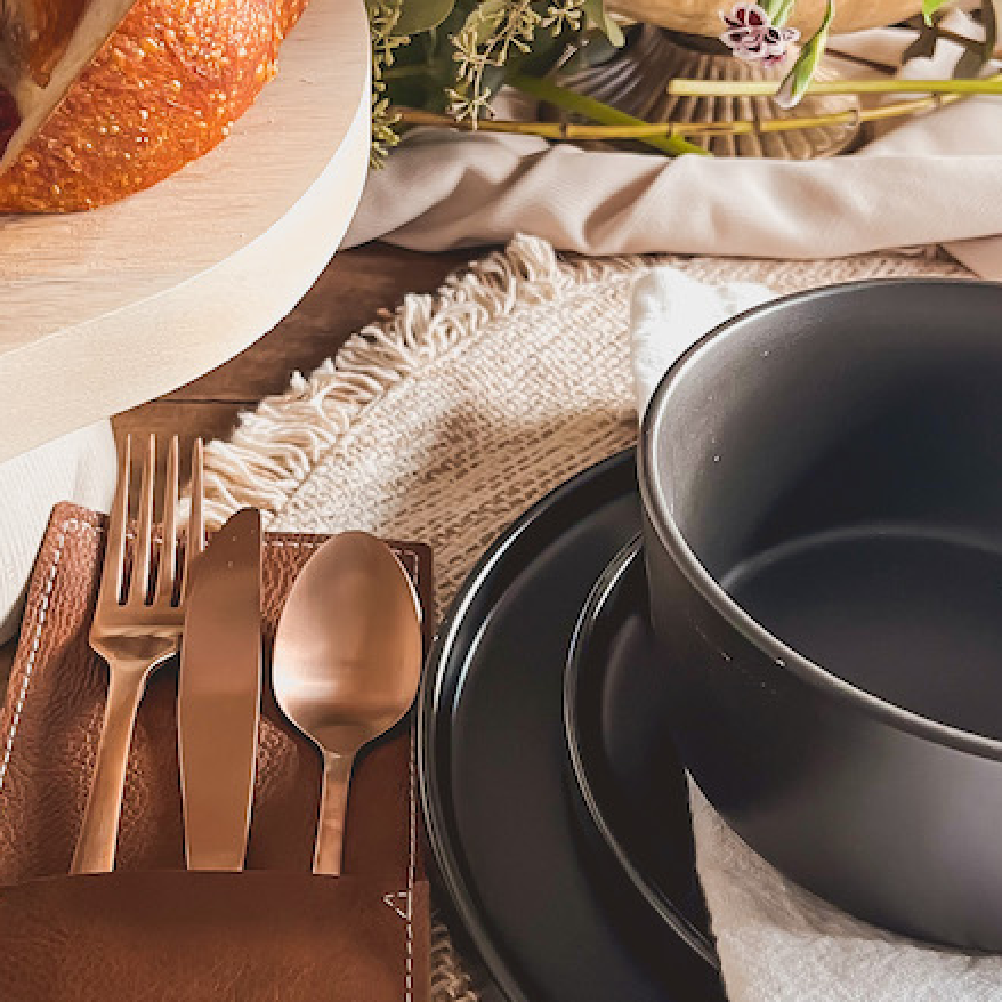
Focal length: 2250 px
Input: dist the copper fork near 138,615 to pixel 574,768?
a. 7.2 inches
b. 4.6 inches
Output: b
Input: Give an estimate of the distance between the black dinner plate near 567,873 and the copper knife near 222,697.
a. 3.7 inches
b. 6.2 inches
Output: a
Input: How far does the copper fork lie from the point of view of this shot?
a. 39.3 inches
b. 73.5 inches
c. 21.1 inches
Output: c
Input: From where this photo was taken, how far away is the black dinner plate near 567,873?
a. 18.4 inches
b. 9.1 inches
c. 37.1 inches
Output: a
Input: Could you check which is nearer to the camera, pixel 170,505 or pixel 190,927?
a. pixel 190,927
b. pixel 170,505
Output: a
